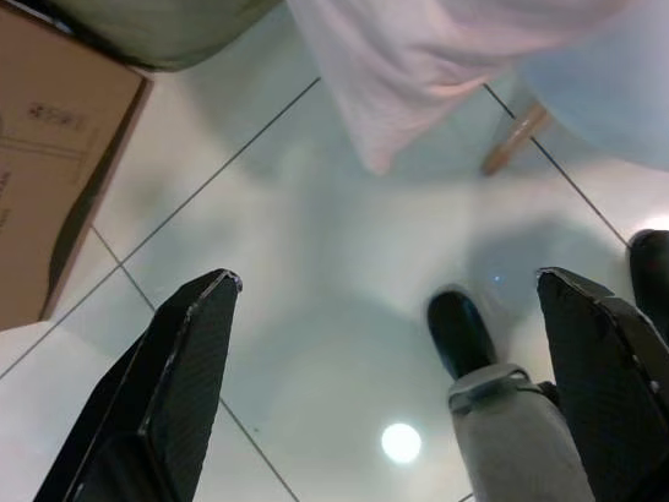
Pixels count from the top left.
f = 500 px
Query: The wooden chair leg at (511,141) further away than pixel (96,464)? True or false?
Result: True.
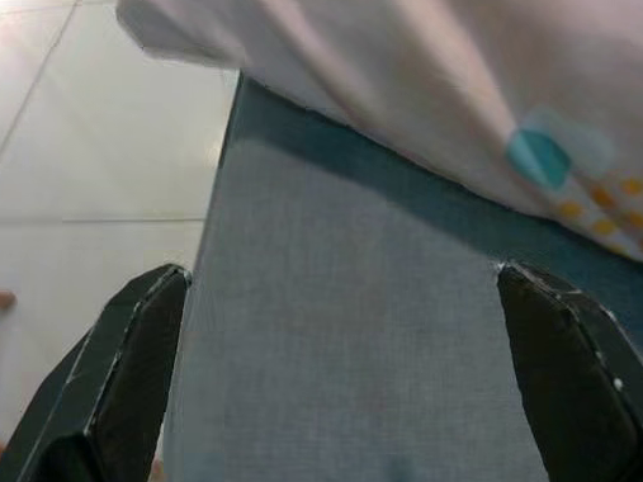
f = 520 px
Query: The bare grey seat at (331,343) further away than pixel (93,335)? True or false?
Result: True.
